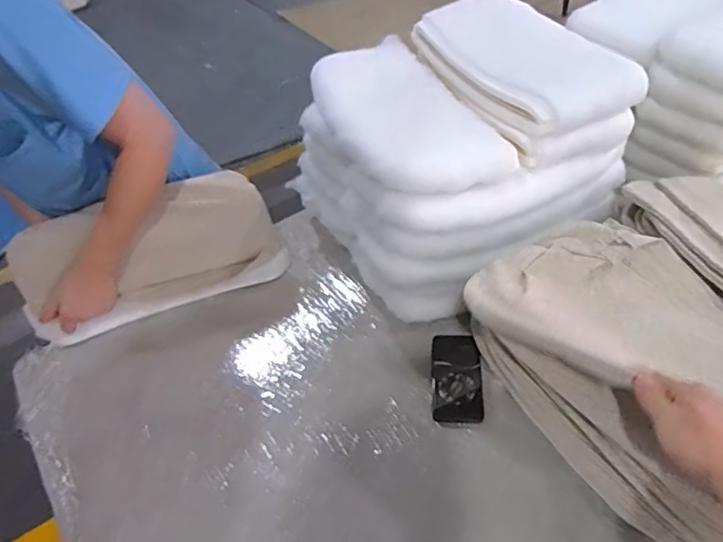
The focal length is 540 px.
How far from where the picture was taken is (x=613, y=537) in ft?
2.304

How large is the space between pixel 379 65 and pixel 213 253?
464mm

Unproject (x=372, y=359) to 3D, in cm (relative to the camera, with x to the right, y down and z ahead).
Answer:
(2.0, 15.5, 94.9)

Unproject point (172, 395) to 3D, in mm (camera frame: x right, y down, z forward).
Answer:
(-319, 211, 927)

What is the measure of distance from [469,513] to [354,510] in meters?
0.155

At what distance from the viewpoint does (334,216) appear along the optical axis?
40.54 inches

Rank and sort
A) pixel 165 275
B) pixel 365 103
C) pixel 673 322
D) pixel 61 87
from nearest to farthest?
pixel 673 322
pixel 61 87
pixel 365 103
pixel 165 275

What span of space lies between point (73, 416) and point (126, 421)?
93mm

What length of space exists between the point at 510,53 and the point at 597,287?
1.467ft

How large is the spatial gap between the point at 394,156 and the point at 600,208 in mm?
406

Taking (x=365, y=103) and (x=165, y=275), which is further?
(x=165, y=275)

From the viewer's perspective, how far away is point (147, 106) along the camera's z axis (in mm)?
799

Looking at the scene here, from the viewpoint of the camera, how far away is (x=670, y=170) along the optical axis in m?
1.060

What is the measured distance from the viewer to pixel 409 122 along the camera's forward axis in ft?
2.610

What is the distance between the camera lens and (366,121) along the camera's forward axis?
850 mm

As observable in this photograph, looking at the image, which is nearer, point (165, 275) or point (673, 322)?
point (673, 322)

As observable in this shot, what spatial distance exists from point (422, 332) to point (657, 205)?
424mm

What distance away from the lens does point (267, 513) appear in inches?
29.91

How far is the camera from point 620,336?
0.724 metres

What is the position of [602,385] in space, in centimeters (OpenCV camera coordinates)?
(29.0, 13.8, 65.1)

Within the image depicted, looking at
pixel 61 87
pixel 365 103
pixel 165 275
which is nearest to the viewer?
pixel 61 87

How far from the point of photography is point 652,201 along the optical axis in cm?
83.2

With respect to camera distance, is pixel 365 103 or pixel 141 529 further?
pixel 365 103
